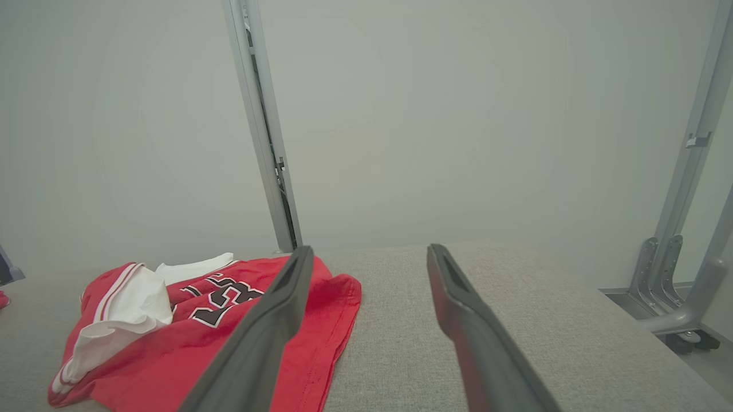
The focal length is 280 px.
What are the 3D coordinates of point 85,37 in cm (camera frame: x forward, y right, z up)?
(62.8, -66.5, 45.2)

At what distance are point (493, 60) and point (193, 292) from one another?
71.9 cm

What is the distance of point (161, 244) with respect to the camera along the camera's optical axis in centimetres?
83.9

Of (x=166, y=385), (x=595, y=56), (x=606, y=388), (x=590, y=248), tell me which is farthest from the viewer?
(x=590, y=248)

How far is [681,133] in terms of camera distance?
62.1 cm

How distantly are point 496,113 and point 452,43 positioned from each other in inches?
7.22

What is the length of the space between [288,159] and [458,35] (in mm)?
484

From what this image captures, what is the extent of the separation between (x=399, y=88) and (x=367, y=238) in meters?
0.390

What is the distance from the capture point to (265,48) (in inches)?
25.12

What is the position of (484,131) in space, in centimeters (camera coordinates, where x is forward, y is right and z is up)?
(67.1, 27.9, 23.0)

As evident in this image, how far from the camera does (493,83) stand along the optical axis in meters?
0.632

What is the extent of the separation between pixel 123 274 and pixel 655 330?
1017 millimetres

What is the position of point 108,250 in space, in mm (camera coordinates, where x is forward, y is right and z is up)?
(859, -802, -68)

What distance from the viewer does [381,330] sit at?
0.298 m

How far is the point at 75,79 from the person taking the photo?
2.185 feet

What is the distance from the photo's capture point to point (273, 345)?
0.229ft

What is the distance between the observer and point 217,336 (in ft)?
0.953

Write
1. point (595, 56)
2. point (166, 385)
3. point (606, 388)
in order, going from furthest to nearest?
point (595, 56)
point (166, 385)
point (606, 388)

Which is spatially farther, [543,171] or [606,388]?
[543,171]

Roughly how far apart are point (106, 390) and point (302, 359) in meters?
0.170

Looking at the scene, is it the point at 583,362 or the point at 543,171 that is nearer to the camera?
the point at 583,362

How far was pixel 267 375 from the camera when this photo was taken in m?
0.065

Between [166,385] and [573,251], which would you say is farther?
[573,251]
